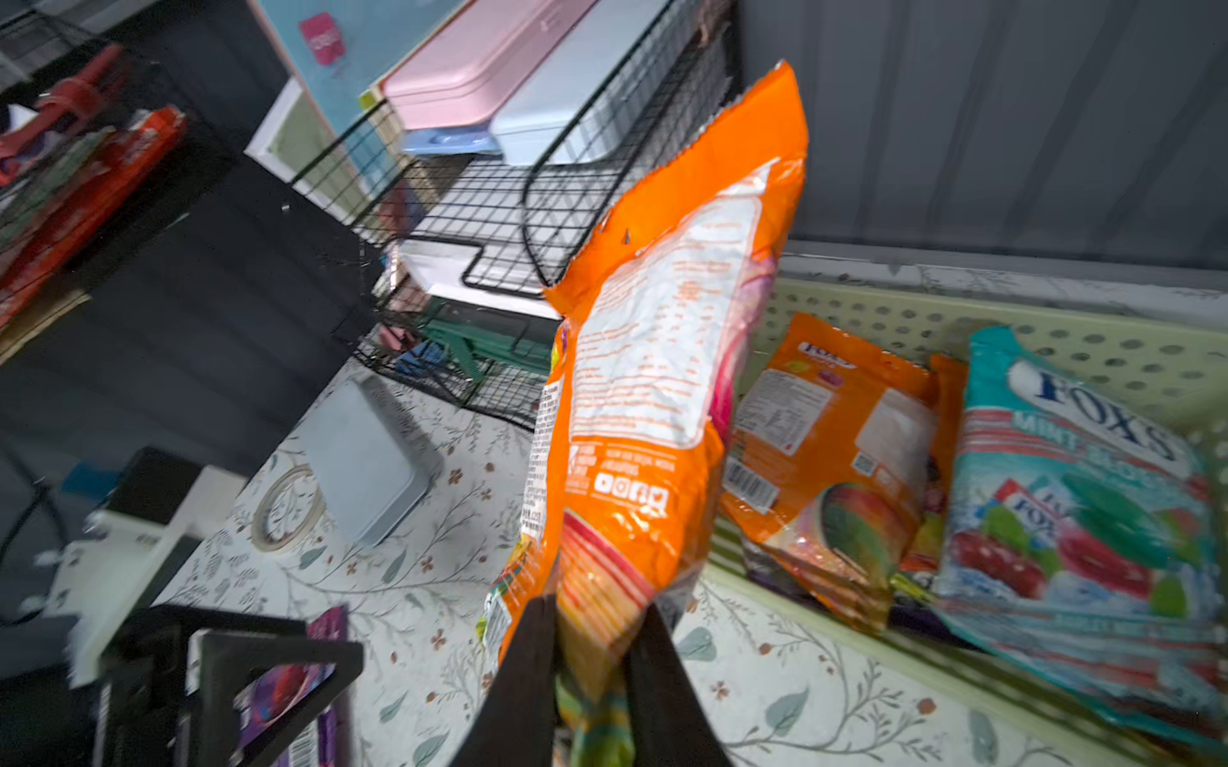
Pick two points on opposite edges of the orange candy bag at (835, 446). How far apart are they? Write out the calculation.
Real size ≈ 16.9 cm
Edge pixels: (792, 573), (872, 343)
Size in pixels = √((872 - 792)² + (573 - 343)²) = 244 px
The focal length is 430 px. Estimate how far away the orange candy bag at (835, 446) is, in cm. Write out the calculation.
Depth = focal length · real size / size in pixels = 430 · 16.9 / 244 = 29.8 cm
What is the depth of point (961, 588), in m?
0.20
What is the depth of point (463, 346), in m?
0.36
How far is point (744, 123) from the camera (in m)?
0.10
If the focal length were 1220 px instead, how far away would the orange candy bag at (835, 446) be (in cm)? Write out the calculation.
Depth = focal length · real size / size in pixels = 1220 · 16.9 / 244 = 84.5 cm
